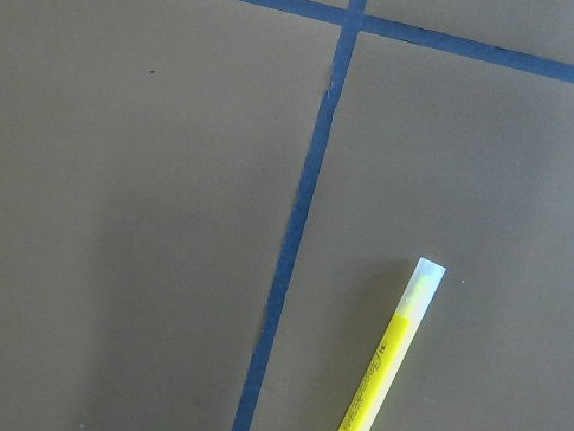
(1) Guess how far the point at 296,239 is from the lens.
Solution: ~328 millimeters
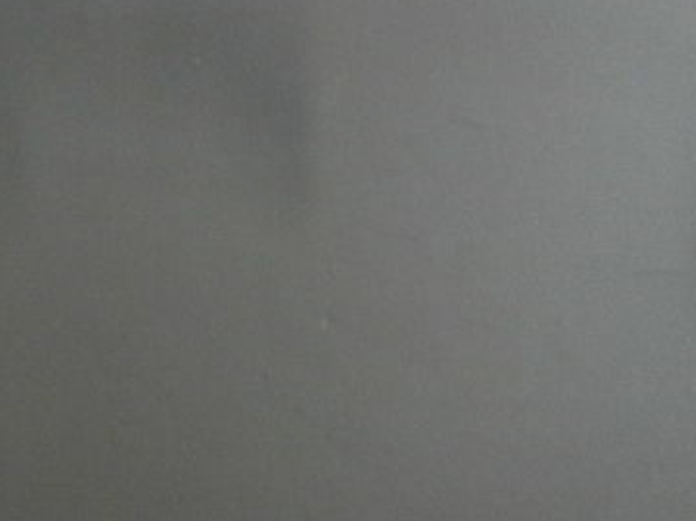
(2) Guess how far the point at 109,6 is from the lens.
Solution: ~323 millimeters
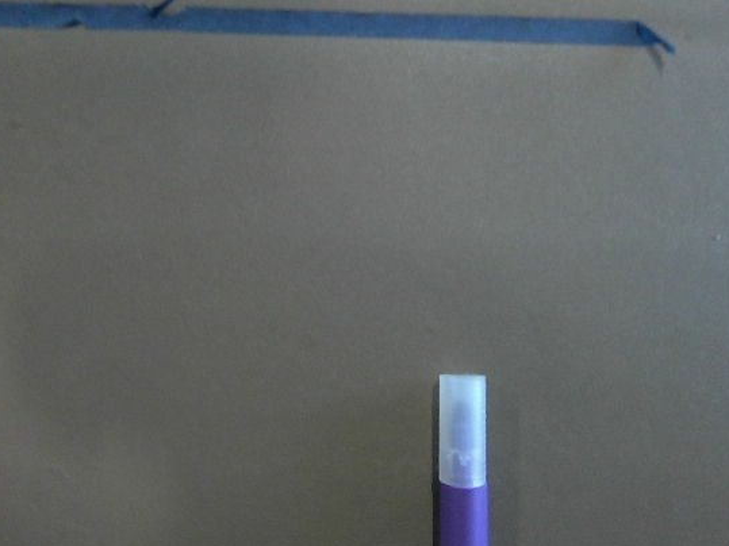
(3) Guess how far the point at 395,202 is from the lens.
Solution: ~223 millimeters
